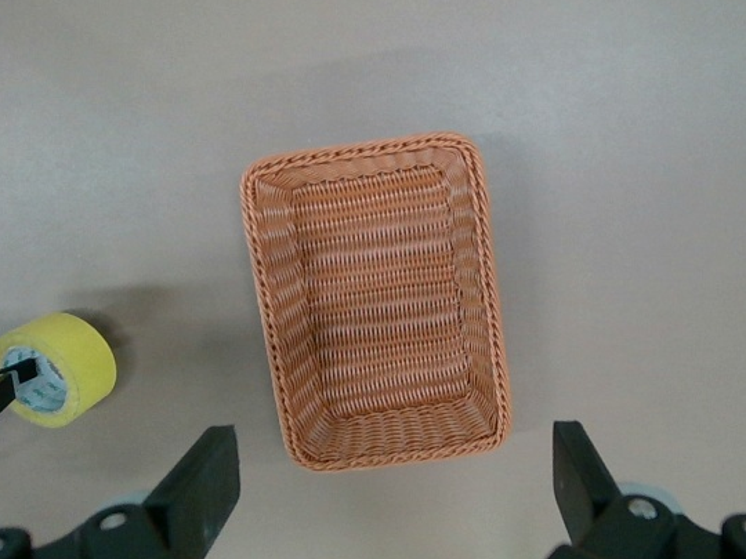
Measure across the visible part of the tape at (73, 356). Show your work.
Real size ≈ 10.7 cm
Endpoints: (29, 323), (81, 413)
Size in the image = √((81 − 29)² + (413 − 323)²) = 104 px
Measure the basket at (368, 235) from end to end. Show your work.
Real size ≈ 33.6 cm
Endpoints: (356, 145), (400, 462)
Size in the image = √((400 − 356)² + (462 − 145)²) = 320 px
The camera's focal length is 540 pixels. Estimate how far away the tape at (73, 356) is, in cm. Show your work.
Depth = focal length × real size ÷ size in the image = 540 × 10.7 ÷ 104 = 55.6 cm
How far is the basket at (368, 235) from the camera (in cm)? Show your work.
Depth = focal length × real size ÷ size in the image = 540 × 33.6 ÷ 320 = 56.7 cm
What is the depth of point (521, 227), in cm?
59.4
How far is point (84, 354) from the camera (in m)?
0.556
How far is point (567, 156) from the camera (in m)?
0.582
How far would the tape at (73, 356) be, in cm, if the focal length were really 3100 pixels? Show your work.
Depth = focal length × real size ÷ size in the image = 3100 × 10.7 ÷ 104 = 318.9 cm
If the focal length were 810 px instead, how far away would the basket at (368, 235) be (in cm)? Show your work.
Depth = focal length × real size ÷ size in the image = 810 × 33.6 ÷ 320 = 85.0 cm
